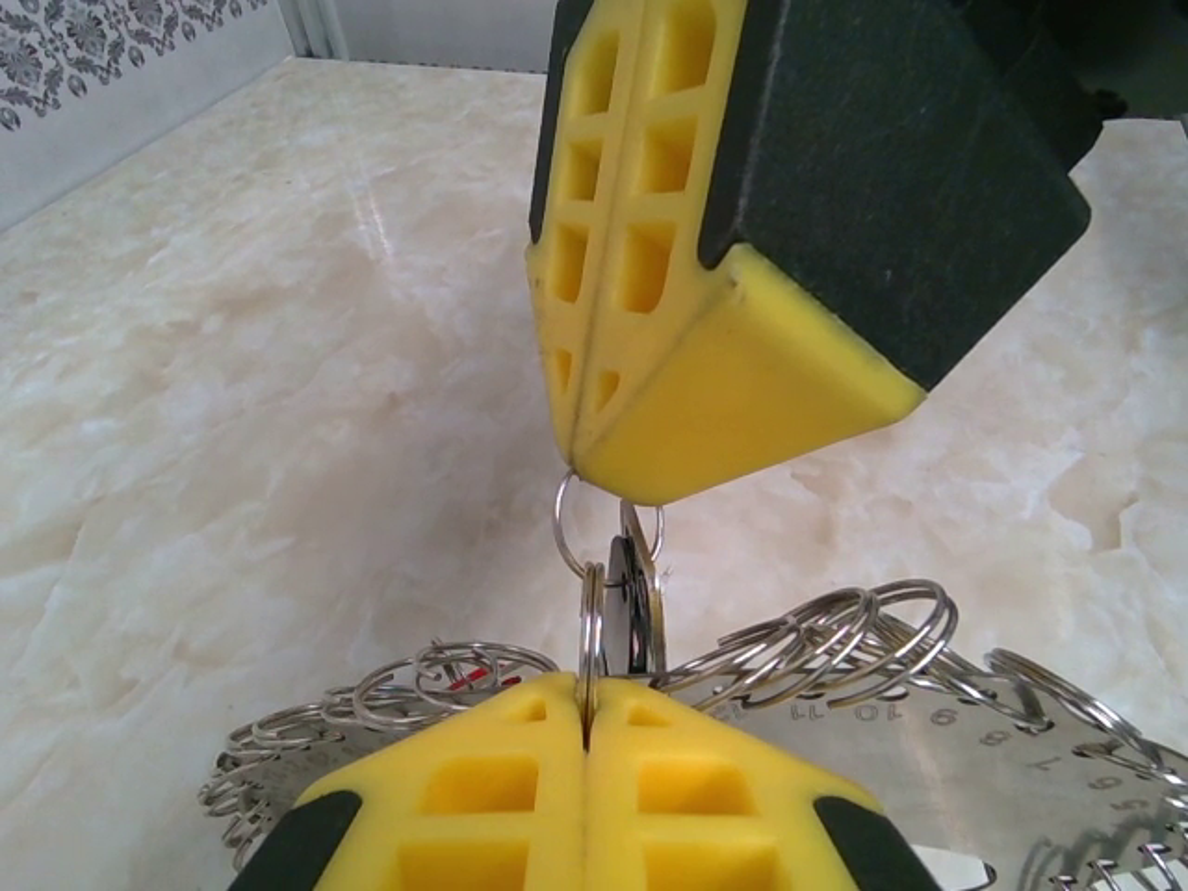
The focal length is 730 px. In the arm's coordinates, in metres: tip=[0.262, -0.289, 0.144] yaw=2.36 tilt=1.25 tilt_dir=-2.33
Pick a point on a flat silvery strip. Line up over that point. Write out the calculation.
Flat silvery strip: pixel (966, 734)
Spot straight below the gripper: below the picture
Error right in the picture ≈ 0.063 m
Error up in the picture ≈ 0.012 m
Picture right, in the arm's axes = (cos(yaw), sin(yaw)) = (cos(2.36), sin(2.36)) = (-0.710, 0.704)
Picture up, in the arm's axes = (-sin(yaw), cos(yaw)) = (-0.704, -0.710)
Move = error right × picture right + error up × picture up = 0.063 × (-0.710, 0.704) + 0.012 × (-0.704, -0.710) = (-0.053, 0.036) m
Target = tip + move = (0.262, -0.289) + (-0.053, 0.036) = (0.209, -0.253) m
Distance to move = √((-0.053)² + 0.036²) = 0.064 m
Lined up before the move (within 0.02 m)? 0.064 ≥ 0.02, so no
